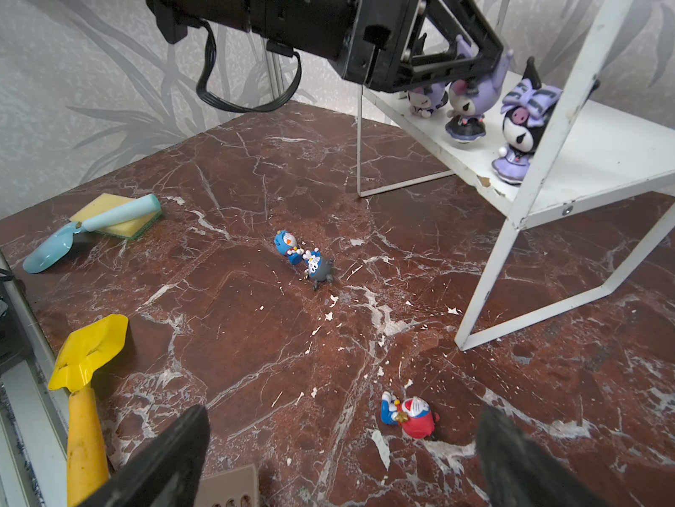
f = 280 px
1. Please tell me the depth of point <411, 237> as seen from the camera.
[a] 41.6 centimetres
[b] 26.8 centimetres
a
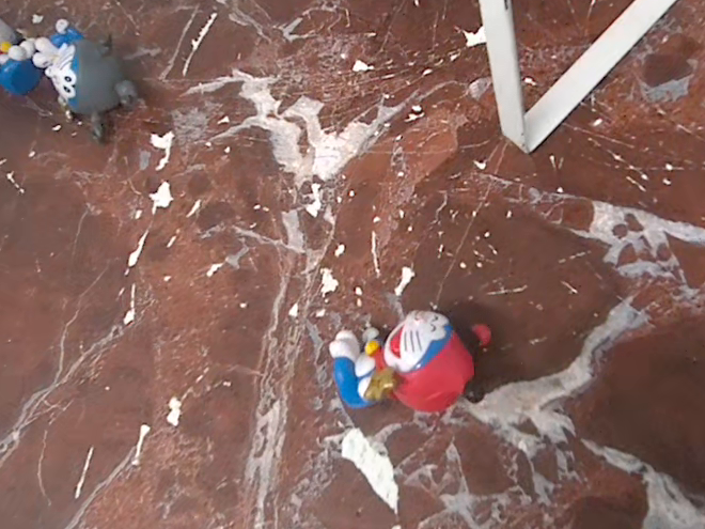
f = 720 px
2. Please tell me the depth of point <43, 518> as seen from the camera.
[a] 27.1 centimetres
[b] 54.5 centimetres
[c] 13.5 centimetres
a
